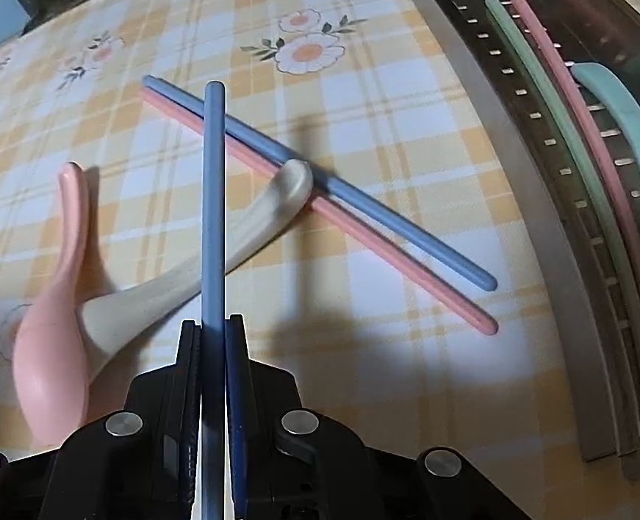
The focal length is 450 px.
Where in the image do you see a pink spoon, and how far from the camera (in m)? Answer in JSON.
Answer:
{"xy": [57, 313], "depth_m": 0.144}

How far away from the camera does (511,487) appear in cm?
11.5

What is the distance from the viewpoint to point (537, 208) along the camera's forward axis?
0.13m

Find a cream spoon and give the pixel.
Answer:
[189, 283]

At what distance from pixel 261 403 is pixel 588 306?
79mm

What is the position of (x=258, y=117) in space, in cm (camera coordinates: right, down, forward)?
(-2.9, -6.9, 21.3)

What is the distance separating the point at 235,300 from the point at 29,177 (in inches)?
6.82

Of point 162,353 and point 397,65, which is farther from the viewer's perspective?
point 397,65

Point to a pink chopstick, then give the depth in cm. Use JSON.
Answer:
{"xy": [366, 239], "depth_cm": 16.3}

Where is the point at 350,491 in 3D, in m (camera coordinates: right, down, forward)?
(0.007, 0.037, 0.066)

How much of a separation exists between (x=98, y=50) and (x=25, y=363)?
27.5cm

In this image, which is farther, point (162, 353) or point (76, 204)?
point (76, 204)

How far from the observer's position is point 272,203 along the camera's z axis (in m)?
0.17

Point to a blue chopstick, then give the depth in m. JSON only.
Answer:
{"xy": [213, 195], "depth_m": 0.129}

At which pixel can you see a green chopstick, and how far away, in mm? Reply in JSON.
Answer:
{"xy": [569, 126], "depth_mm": 164}

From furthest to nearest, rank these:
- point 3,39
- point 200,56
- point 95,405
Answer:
1. point 3,39
2. point 200,56
3. point 95,405

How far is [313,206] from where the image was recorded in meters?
0.17

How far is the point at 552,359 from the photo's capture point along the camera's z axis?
0.13 m

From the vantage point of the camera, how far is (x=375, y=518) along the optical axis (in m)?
0.06

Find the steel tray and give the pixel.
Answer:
(461, 48)

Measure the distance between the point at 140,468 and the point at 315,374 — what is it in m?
0.08

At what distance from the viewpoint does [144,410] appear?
3.12 inches

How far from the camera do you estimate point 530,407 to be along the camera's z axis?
126 millimetres
